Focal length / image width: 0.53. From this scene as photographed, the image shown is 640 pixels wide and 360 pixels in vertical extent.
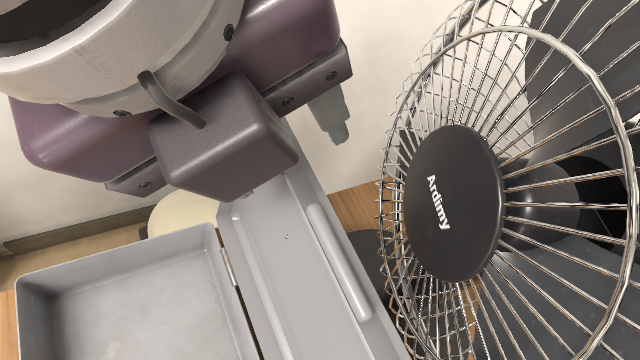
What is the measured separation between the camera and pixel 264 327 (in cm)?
32.0

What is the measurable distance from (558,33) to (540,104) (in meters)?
0.035

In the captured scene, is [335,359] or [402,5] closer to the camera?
[335,359]

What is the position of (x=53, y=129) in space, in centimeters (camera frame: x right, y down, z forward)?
(-7.0, -1.3, 9.1)

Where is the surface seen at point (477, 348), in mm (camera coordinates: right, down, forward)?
(84, 90, 187)

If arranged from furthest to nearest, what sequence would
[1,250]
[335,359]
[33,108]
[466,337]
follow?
[1,250] → [466,337] → [335,359] → [33,108]

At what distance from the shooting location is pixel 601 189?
26.6 cm

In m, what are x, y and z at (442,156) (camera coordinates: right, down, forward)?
(0.062, -0.012, 0.178)

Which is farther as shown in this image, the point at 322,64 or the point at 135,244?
the point at 135,244

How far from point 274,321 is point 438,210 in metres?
0.214

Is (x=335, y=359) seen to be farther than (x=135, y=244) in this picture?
No

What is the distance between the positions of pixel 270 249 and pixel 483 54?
318mm

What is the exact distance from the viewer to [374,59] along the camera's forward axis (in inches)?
22.18

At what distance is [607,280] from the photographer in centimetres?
15.2

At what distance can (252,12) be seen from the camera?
0.284 feet

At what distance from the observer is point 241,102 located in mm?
92

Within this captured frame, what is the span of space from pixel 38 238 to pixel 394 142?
1.184 meters

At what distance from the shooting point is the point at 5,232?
1044 mm

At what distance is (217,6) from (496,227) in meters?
0.128

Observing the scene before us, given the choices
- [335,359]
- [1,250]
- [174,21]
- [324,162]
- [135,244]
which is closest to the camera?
[174,21]

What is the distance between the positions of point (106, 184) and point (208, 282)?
0.286m

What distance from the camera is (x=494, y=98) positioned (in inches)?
15.61

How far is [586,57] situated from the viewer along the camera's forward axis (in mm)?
153
